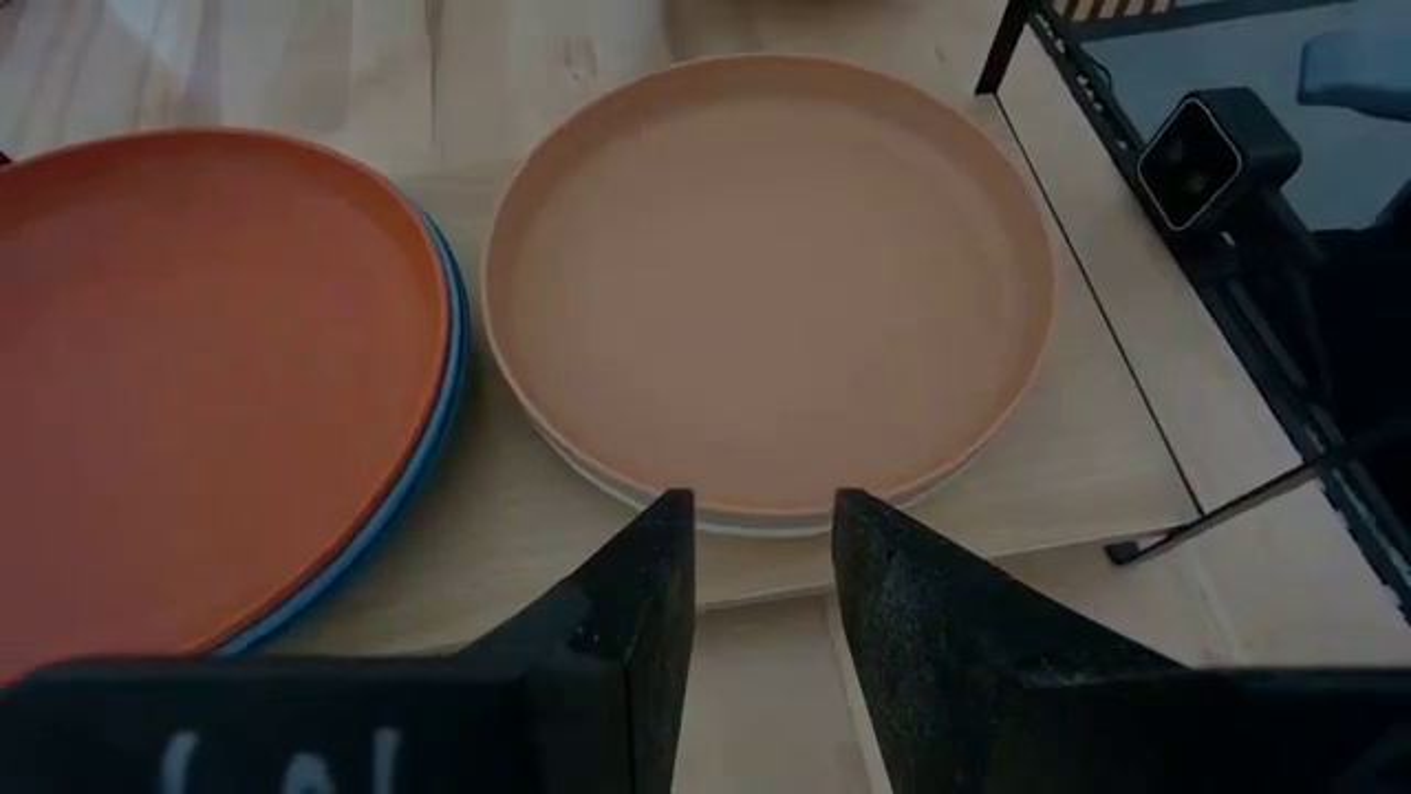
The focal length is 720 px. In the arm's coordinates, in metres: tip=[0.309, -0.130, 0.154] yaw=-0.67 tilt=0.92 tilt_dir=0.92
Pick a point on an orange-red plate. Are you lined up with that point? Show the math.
Orange-red plate: at (197, 353)
Spot straight below the gripper: (758, 709)
Offset right in the image: about -0.180 m
Offset up in the image: about 0.096 m
Image right, in the arm's axes = (cos(yaw), sin(yaw)) = (cos(-0.67), sin(-0.67)) = (0.784, -0.621)
Image up, in the arm's axes = (-sin(yaw), cos(yaw)) = (0.621, 0.784)
Move = offset right * image right + offset up * image up = -0.180 * (0.784, -0.621) + 0.096 * (0.621, 0.784) = (-0.082, 0.187) m
Goal = tip + move = (0.309, -0.130) + (-0.082, 0.187) = (0.227, 0.057) m
Length of the move = sqrt((-0.082)^2 + 0.187^2) = 0.204 m
Lined up (within 0.02 m)? 0.204 >= 0.02, so no
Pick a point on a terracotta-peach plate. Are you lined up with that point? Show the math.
Terracotta-peach plate: at (759, 276)
Spot straight below the gripper: (758, 709)
Offset right in the image: about 0.006 m
Offset up in the image: about 0.146 m
Image right, in the arm's axes = (cos(yaw), sin(yaw)) = (cos(-0.67), sin(-0.67)) = (0.784, -0.621)
Image up, in the arm's axes = (-sin(yaw), cos(yaw)) = (0.621, 0.784)
Move = offset right * image right + offset up * image up = 0.006 * (0.784, -0.621) + 0.146 * (0.621, 0.784) = (0.095, 0.111) m
Goal = tip + move = (0.309, -0.130) + (0.095, 0.111) = (0.404, -0.019) m
Length of the move = sqrt(0.095^2 + 0.111^2) = 0.146 m
Lined up (within 0.02 m)? 0.146 >= 0.02, so no
